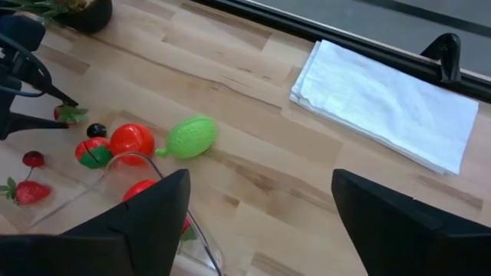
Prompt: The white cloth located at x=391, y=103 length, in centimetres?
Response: Approximately 24.0cm.

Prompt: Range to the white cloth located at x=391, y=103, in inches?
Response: About 13.8in.

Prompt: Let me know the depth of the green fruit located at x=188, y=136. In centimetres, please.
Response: Roughly 31.2cm.

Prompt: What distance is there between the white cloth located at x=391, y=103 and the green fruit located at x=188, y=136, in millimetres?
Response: Estimated: 284mm.

